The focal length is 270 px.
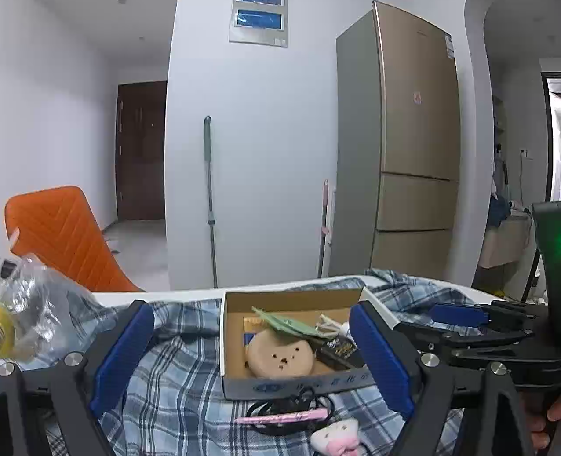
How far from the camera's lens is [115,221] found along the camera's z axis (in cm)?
360.9

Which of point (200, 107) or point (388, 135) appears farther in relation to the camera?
point (200, 107)

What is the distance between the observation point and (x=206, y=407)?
0.755ft

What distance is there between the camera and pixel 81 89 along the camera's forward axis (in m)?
2.099

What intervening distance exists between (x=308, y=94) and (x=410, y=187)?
75.7 cm

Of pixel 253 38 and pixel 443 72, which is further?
pixel 253 38

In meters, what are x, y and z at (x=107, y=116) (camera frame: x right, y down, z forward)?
(-2.396, -1.598, 3.012)

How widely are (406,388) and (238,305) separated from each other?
367 millimetres

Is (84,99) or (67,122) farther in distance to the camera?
(84,99)

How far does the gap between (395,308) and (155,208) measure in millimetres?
3941

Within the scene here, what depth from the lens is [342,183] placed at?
1455 millimetres

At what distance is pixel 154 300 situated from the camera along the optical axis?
42.9cm

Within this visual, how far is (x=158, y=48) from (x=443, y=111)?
3.340 m

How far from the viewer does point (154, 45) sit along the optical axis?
2530mm

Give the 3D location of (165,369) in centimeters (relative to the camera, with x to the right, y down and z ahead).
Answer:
(-13.1, 16.6, 26.3)

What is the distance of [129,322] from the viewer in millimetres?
87

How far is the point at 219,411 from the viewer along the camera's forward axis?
0.747 ft
